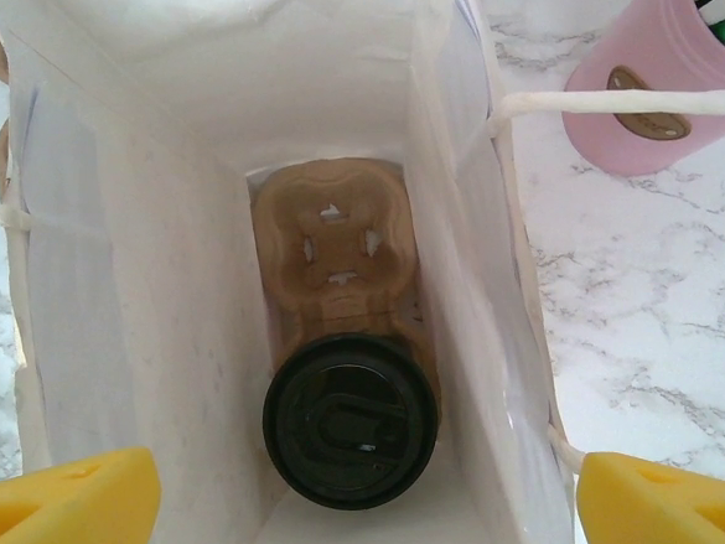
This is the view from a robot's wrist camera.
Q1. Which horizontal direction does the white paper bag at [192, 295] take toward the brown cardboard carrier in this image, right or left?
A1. right

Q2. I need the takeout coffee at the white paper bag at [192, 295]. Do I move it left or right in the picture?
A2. left

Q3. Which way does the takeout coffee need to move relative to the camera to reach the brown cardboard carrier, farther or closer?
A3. farther

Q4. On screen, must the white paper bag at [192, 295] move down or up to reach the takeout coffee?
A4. down

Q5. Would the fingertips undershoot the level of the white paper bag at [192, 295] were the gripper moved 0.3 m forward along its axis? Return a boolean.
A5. false

